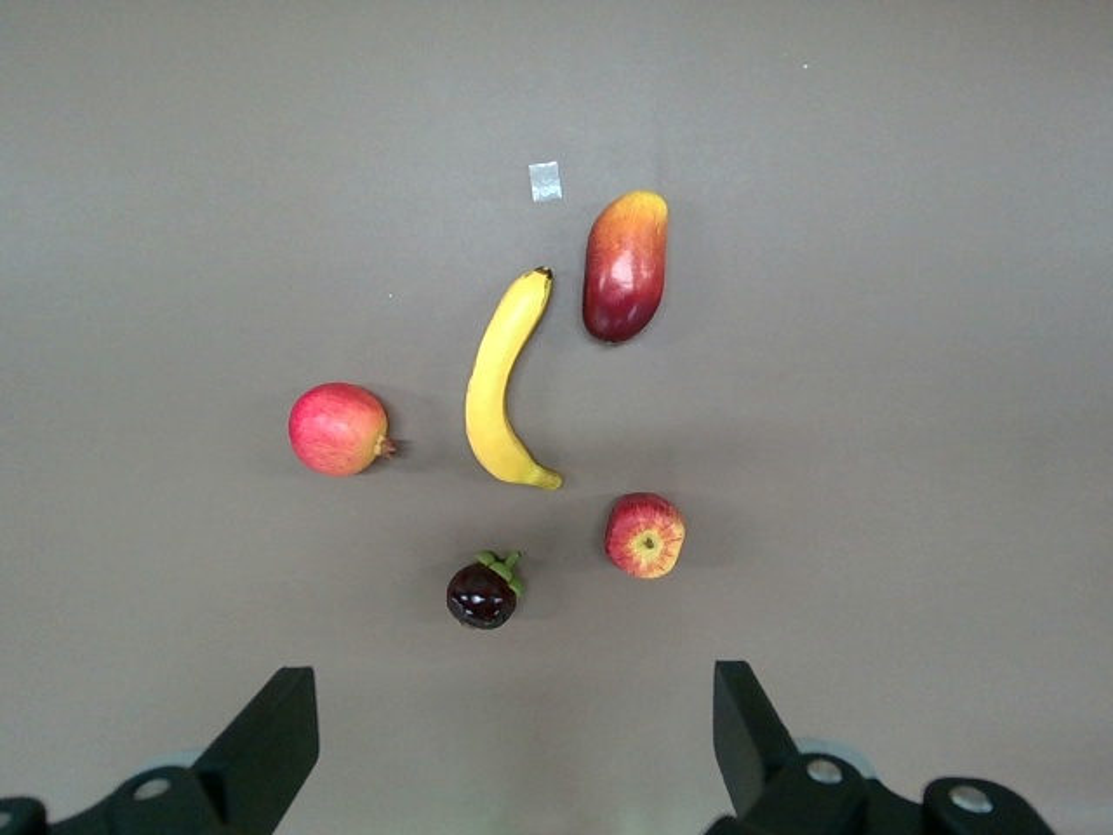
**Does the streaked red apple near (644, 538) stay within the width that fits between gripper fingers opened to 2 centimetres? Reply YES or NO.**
NO.

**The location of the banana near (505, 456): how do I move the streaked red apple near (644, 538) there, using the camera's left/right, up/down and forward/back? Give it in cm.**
left: 11.5, up: 6.6, forward: 1.9

